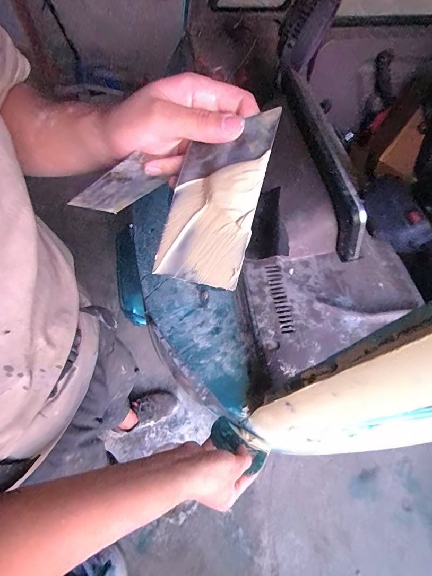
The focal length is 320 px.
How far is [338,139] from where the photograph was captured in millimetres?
860

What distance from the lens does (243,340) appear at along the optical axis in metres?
0.489

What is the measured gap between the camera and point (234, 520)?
1.214m

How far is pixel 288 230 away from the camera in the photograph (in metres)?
0.544

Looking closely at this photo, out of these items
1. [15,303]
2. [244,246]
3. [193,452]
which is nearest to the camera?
[244,246]

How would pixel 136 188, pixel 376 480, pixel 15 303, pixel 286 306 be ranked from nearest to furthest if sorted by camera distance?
pixel 15 303 < pixel 136 188 < pixel 286 306 < pixel 376 480

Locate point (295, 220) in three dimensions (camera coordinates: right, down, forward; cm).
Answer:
(13.5, -11.5, 54.5)

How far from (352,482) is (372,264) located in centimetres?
111.7

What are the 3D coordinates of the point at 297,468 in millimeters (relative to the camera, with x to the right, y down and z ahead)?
(329, 729, 1291)

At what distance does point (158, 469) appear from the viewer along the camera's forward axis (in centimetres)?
38.3

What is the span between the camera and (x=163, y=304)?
594 millimetres

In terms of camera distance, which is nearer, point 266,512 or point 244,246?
point 244,246

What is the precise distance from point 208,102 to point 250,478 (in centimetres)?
47.9

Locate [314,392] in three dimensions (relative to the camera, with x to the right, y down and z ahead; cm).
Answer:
(9.1, 9.7, 29.6)

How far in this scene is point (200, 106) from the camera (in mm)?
256

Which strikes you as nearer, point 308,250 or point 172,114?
point 172,114

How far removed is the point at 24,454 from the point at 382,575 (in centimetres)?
141.9

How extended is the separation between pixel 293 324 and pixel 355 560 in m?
1.212

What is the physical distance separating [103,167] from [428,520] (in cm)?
167.9

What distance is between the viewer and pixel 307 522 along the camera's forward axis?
3.974 feet

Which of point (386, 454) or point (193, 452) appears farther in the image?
point (386, 454)

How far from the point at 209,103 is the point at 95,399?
1.646ft

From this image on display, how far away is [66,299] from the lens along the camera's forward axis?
1.231 feet
